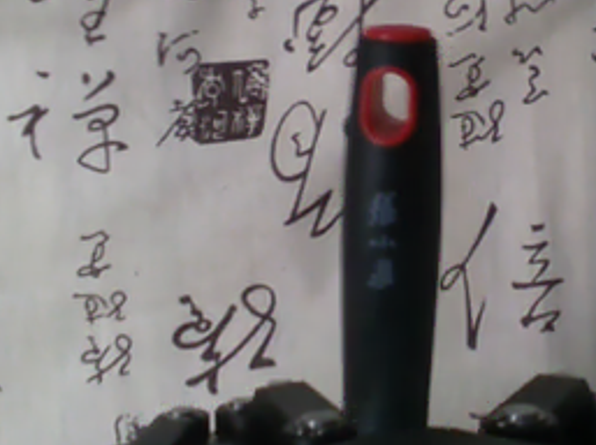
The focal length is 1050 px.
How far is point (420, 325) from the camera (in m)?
0.267
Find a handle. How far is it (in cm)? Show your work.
Pixel: (393, 170)
Edge pixels: (344, 229), (439, 229)
Size in the image = 439 − 344 = 95 px
Actual size ≈ 2.4 cm
Distance from the camera = focal length × actual size / size in the image = 1050 × 2.4 / 95 = 26.5 cm
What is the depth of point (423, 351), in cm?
26.9
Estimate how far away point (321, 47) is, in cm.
38.4
